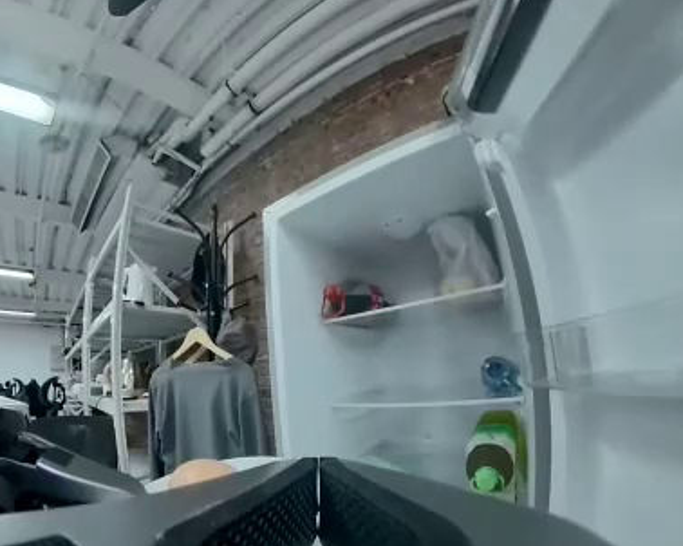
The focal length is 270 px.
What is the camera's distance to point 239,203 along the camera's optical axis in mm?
1732

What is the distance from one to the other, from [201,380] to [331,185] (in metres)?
0.67

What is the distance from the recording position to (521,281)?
0.851 ft

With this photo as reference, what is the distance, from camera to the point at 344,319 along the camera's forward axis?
24.10 inches

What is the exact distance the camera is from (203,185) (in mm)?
2037

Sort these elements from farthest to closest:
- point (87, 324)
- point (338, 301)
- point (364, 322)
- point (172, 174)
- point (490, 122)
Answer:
point (172, 174), point (87, 324), point (364, 322), point (338, 301), point (490, 122)

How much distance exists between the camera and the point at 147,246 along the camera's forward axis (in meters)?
1.36

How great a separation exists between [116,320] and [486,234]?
1.28 m

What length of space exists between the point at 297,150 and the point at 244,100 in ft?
1.36

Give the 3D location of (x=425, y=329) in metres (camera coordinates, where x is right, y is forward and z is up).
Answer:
(0.252, 0.788, -0.163)

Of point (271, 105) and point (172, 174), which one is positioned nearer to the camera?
point (271, 105)

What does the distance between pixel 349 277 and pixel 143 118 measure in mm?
2065

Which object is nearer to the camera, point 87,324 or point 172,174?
point 87,324

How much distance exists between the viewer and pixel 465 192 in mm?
545

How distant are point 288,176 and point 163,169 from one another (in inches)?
42.94

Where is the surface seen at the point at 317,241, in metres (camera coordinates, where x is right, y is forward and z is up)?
(-0.061, 0.703, 0.081)

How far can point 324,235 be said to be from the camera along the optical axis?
681 mm

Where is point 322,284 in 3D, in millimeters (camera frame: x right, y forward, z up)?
(-47, 685, -28)

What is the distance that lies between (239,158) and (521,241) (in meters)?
2.00

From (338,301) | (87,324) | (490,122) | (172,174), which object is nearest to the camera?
(490,122)

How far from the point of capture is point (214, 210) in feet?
3.26

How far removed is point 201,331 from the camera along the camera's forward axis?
807mm

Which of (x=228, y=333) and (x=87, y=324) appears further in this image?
(x=87, y=324)
